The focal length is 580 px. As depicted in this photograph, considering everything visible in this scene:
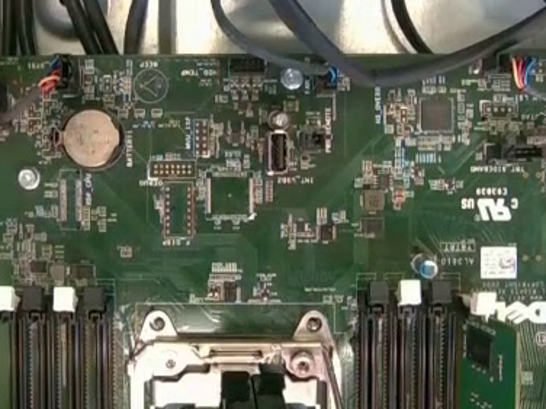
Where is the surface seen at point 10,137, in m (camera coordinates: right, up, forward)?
(-0.094, 0.024, 0.198)

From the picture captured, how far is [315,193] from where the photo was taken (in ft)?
0.683

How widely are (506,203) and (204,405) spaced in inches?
5.06

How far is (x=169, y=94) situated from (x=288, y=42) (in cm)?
5.0

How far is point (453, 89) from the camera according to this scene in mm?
210

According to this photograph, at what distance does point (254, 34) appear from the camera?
216 mm

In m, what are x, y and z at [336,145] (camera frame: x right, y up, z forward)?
(0.022, 0.021, 0.208)

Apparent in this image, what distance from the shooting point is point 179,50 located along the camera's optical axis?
215 mm

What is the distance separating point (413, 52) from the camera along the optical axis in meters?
0.221

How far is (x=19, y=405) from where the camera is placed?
0.202 meters

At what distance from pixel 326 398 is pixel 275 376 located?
6.8 centimetres

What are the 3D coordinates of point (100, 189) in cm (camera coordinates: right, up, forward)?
(-6.2, 0.5, 20.2)

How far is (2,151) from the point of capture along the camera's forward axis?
19.8cm

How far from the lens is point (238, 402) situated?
0.455 ft

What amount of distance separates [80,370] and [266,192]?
3.61 inches

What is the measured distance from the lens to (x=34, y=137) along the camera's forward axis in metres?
0.199

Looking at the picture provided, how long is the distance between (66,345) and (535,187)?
0.580 feet
